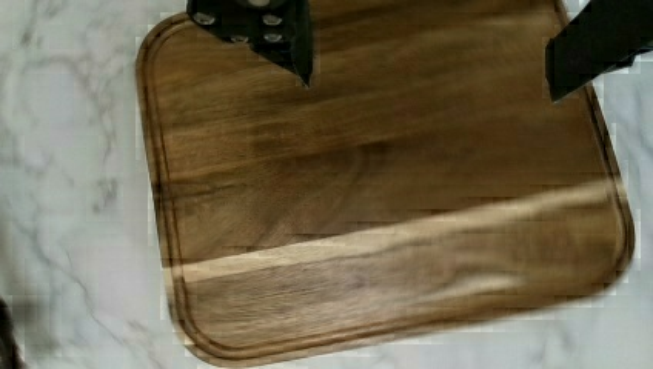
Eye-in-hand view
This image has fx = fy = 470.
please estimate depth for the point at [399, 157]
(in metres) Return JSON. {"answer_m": 0.411}
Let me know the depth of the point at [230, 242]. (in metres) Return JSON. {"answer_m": 0.393}
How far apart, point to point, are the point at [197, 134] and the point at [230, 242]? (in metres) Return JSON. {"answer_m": 0.097}
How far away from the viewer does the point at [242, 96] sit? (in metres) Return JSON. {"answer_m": 0.416}
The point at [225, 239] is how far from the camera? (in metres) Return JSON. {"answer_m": 0.393}
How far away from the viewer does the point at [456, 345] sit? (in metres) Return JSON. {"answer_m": 0.402}
